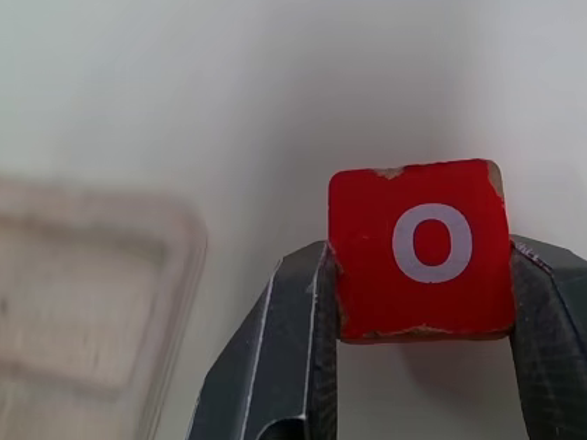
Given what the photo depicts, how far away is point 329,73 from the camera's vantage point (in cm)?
13.4

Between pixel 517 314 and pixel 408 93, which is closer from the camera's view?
pixel 517 314

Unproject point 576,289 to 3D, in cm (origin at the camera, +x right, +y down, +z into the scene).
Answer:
(3.8, 0.9, 7.1)

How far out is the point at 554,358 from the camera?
0.069 m

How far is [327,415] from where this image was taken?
7.1 centimetres

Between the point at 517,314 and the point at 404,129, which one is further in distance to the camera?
the point at 404,129

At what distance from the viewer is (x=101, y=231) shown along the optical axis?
12.7 centimetres

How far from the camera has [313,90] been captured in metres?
0.133

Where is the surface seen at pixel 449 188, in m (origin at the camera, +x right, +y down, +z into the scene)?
(0.028, -0.006, 0.098)

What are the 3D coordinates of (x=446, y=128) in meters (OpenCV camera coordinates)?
(0.034, -0.020, 0.119)

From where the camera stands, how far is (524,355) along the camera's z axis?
83 millimetres

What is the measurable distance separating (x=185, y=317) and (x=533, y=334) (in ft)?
0.221

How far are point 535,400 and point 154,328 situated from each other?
0.074 metres

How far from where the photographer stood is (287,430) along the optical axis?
0.062m

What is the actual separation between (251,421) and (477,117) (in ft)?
0.283

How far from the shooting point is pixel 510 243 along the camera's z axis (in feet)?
0.304

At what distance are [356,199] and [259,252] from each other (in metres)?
0.026

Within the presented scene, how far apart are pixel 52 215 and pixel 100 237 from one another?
0.047ft

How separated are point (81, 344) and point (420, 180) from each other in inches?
3.04

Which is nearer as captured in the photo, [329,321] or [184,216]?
[329,321]

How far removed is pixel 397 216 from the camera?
0.322ft
